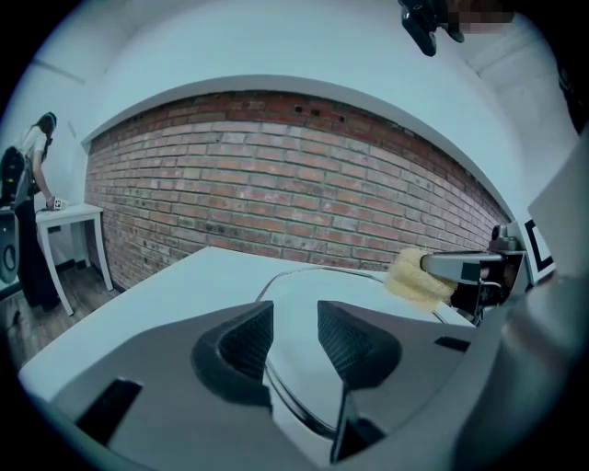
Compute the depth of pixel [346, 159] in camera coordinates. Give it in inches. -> 20.7 inches
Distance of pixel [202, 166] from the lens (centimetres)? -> 52.1 centimetres
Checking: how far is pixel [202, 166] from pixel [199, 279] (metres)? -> 0.517 metres
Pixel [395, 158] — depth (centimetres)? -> 52.3 centimetres
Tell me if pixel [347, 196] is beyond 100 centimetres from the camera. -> no
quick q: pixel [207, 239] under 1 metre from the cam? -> yes
